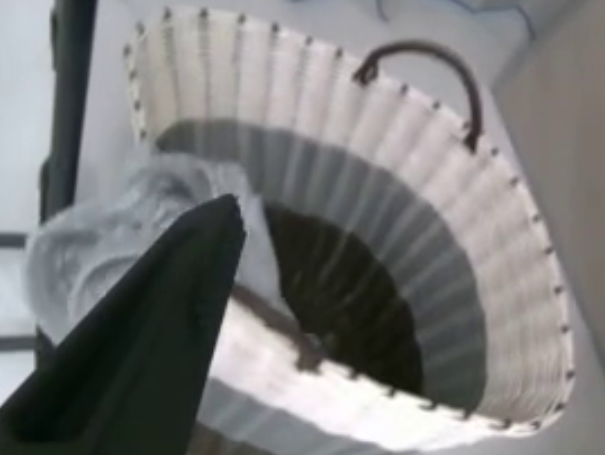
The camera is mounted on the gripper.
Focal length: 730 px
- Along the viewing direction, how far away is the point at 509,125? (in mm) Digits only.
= 1451
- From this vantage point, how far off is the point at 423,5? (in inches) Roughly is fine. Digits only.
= 59
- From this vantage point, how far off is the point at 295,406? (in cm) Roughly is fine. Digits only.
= 69
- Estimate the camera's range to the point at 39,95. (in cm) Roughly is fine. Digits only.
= 115
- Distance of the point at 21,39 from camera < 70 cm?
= Nope
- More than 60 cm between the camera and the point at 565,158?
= Yep
